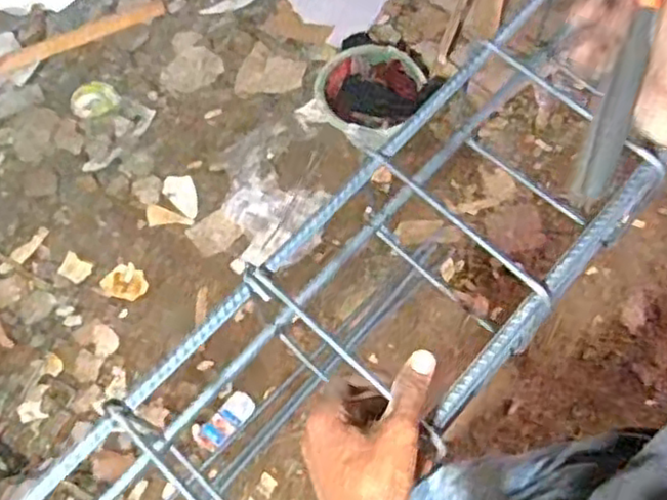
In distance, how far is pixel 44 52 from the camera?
1987mm

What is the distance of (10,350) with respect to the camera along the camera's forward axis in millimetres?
1637

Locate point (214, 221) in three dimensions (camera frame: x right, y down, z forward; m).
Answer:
(-0.284, -0.068, 1.708)

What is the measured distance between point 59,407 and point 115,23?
43.28 inches

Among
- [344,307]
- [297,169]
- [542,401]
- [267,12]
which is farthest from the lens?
[267,12]

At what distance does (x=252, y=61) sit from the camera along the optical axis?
76.83 inches

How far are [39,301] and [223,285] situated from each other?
435 millimetres

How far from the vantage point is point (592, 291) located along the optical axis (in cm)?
153.7

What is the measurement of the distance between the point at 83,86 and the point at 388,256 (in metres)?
0.97

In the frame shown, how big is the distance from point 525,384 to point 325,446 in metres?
1.03

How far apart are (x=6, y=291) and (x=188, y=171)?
0.51 m

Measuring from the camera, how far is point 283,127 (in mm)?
1856

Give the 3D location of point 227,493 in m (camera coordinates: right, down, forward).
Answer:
(-0.213, 0.492, 1.439)

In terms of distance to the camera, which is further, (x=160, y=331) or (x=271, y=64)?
(x=271, y=64)

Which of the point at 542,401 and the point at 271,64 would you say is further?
the point at 271,64

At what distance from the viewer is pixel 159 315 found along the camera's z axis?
1643mm

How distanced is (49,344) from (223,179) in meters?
0.56

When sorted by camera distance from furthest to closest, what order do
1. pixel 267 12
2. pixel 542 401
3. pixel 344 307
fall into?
pixel 267 12 > pixel 344 307 > pixel 542 401

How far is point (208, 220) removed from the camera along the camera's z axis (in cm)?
170.8

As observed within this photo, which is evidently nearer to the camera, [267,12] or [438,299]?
[438,299]

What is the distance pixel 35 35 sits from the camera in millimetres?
1986

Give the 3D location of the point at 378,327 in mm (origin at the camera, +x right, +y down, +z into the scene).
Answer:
(101, 173, 1578)

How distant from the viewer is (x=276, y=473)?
147.2cm
